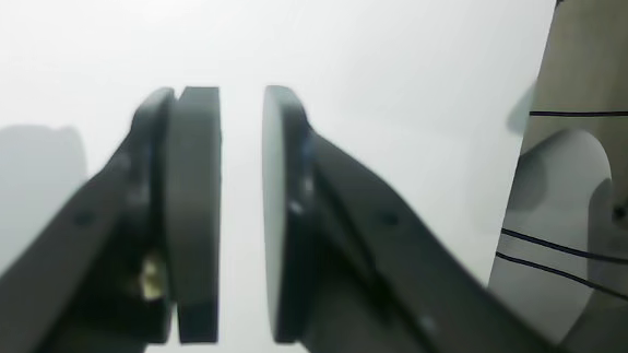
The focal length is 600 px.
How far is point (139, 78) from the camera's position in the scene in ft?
0.65

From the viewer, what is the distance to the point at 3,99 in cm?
17.1

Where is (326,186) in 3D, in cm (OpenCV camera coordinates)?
(0.2, 0.1, 8.9)

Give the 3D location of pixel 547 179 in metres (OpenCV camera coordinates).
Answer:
(0.364, 0.005, 0.971)

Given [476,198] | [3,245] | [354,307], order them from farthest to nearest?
[476,198], [3,245], [354,307]

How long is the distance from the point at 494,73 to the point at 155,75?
213mm

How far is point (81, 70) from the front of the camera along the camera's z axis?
185 millimetres

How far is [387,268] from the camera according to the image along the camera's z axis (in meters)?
0.07

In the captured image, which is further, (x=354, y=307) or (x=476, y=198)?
(x=476, y=198)

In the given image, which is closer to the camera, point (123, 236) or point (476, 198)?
point (123, 236)

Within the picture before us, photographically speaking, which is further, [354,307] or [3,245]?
[3,245]

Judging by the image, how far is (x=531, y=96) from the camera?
38.0 cm

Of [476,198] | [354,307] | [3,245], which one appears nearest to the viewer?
[354,307]

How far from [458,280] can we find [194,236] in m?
0.04

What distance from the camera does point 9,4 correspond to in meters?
0.17

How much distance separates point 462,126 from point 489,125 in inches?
1.11

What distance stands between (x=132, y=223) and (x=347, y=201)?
3.0cm

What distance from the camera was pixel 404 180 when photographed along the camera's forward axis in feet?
1.03

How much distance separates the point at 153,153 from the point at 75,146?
113mm

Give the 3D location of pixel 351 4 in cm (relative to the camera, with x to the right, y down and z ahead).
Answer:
(1.5, -7.3, 25.6)

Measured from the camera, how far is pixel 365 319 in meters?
0.08

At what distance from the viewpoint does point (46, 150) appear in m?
0.18

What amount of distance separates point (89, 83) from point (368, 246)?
0.465ft
